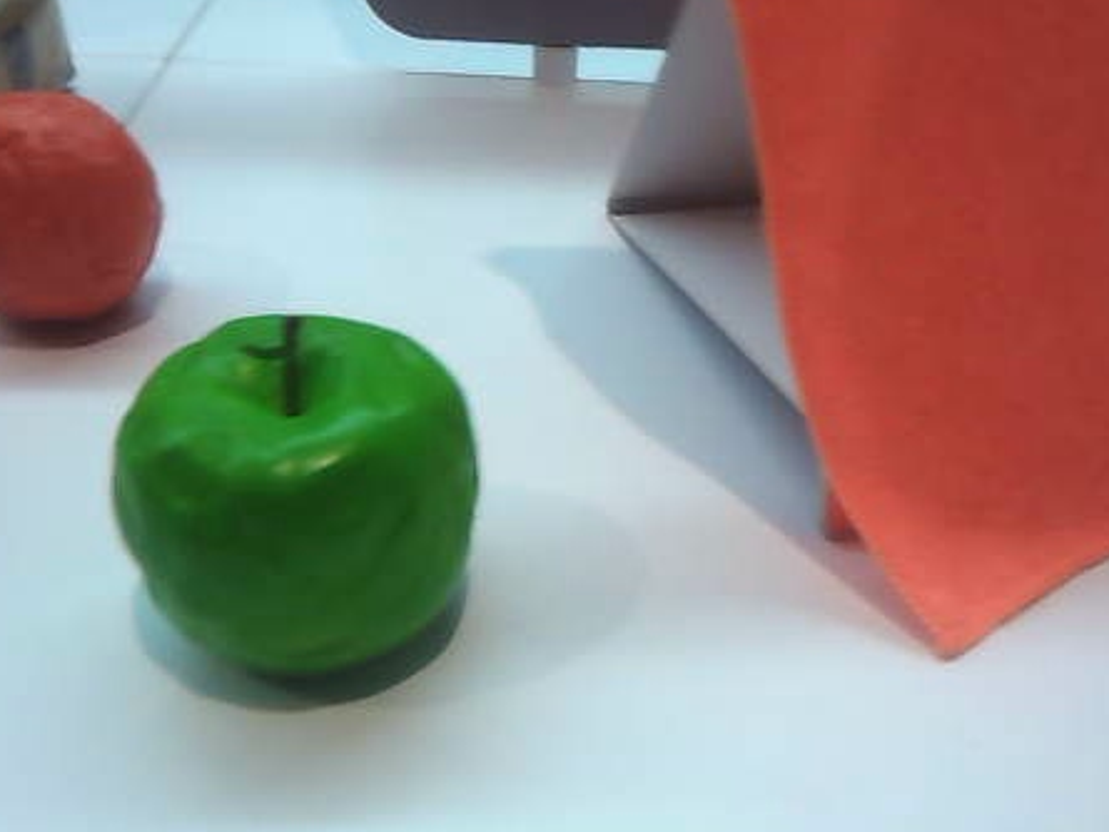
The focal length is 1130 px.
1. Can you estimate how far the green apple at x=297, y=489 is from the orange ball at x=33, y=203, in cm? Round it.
18 cm
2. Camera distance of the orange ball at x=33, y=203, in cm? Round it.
34 cm
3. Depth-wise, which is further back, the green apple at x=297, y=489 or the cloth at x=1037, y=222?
The cloth
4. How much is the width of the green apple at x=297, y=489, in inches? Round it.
3 in
